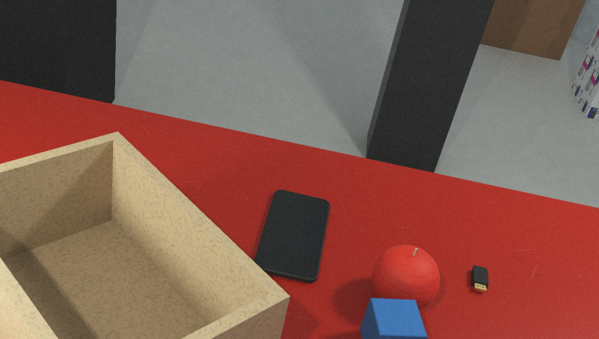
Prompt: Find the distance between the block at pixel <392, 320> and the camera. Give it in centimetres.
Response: Around 70.7 centimetres.

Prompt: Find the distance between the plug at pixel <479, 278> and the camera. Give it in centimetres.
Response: Around 84.6 centimetres.

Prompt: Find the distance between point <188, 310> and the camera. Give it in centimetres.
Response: Around 73.3 centimetres.

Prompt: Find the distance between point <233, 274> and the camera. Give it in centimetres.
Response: Around 65.0 centimetres.

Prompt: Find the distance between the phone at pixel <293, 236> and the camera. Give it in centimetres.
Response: Around 85.2 centimetres.

